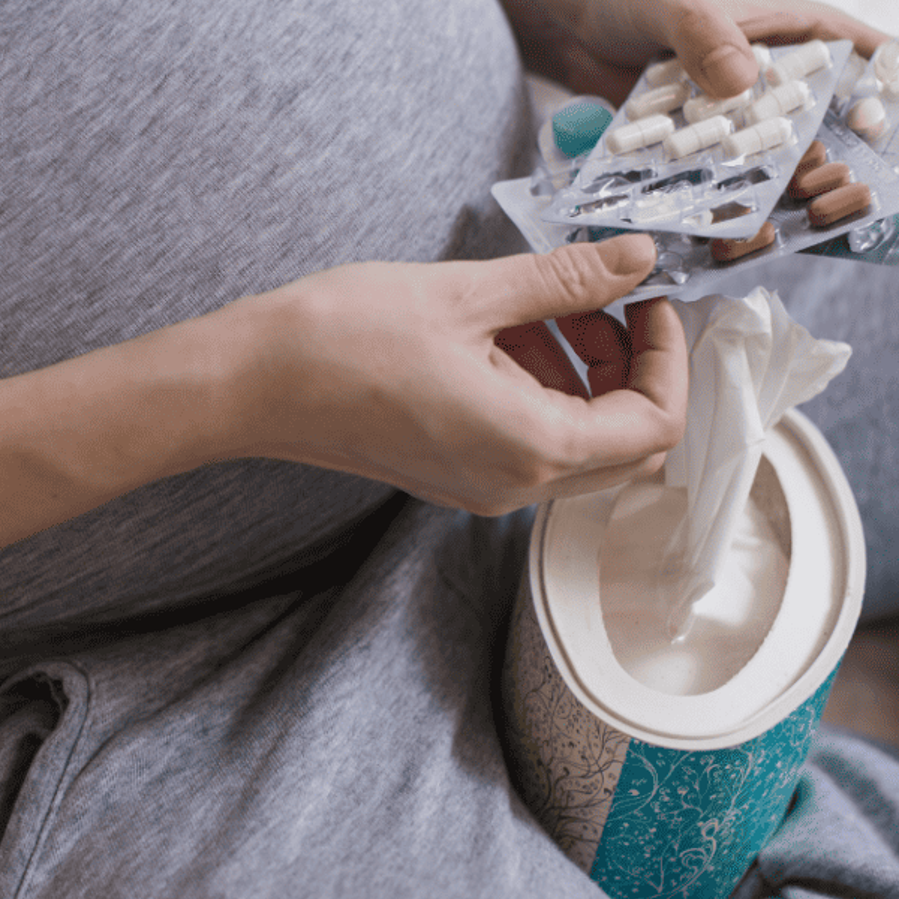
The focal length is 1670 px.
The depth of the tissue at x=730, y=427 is 0.48 m.
